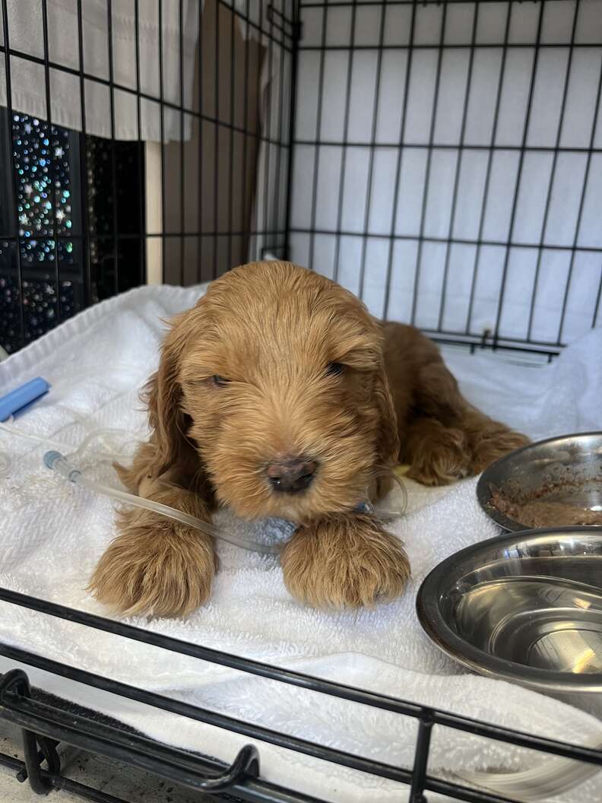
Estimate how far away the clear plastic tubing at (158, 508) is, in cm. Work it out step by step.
Edge pixels: (43, 458), (271, 556)
Physical span: about 12.4 cm
Span in pixels = sqrt((271 - 43)^2 + (556 - 458)^2) = 248 px
Focal length: about 660 px
Distance from the camera = focal length * physical span / span in pixels = 660 * 12.4 / 248 = 33.0 cm
